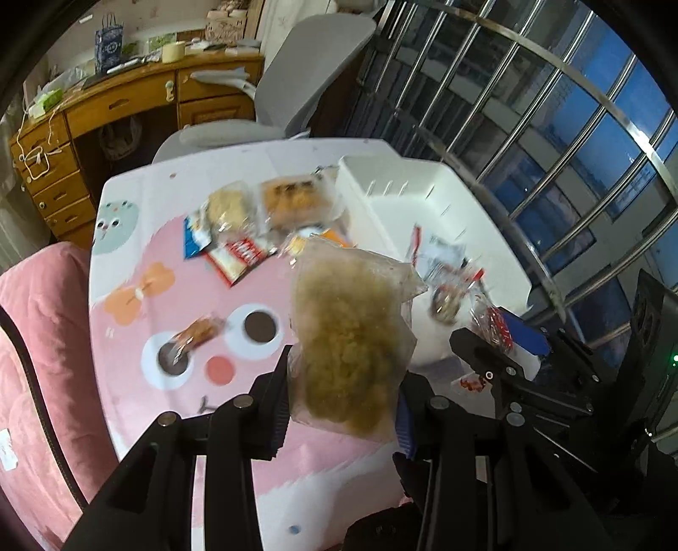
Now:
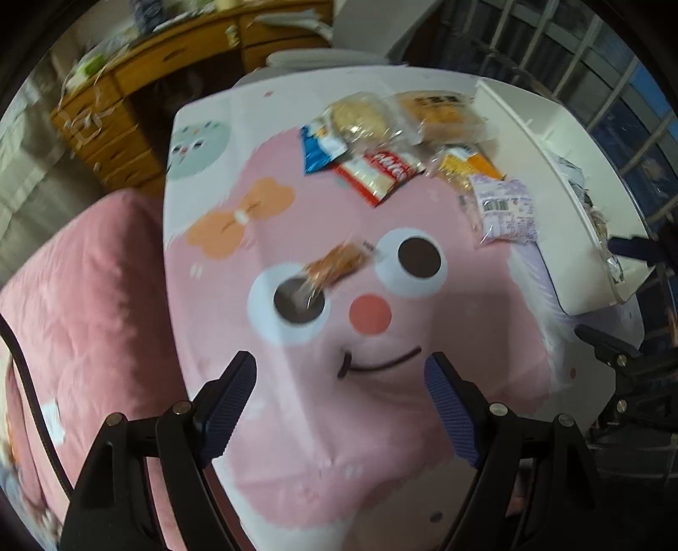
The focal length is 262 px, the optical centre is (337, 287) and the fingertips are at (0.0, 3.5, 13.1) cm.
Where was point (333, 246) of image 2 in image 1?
[195, 320]
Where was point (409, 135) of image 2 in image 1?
[260, 226]
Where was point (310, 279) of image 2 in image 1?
[178, 344]
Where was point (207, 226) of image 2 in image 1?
[117, 298]
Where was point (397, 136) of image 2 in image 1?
[251, 226]
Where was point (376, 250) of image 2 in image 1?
[226, 322]
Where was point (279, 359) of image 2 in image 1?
[162, 399]
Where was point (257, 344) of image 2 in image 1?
[148, 388]
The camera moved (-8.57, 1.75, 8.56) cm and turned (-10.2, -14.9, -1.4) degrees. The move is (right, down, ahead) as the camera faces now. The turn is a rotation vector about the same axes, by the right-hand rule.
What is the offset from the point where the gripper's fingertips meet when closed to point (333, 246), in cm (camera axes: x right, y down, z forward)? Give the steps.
Same point in image 1: (195, 320)
Lens distortion: too large to triangulate
Depth ≈ 22.7 cm
Right of the camera = (x − centre x) × depth / focal length = (333 − 337) × 22.7 / 262 = -0.3 cm
Down from the camera = (y − centre y) × depth / focal length = (246 − 287) × 22.7 / 262 = -3.6 cm
Offset = (right, down, depth) − fingertips = (-0.3, -3.6, 22.7) − (0.0, 3.5, 13.1) = (-0.3, -7.1, 9.6) cm
Between the fingers? no
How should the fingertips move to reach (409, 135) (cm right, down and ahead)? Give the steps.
Same point in image 1: (260, 226)
Lens distortion: too large to triangulate
Depth ≈ 22.7 cm
Right of the camera ≈ 7.3 cm
Down from the camera ≈ -15.5 cm
Offset = (right, down, depth) − fingertips = (7.3, -15.5, 22.7) − (0.0, 3.5, 13.1) = (7.3, -19.0, 9.6) cm
Between the fingers? no
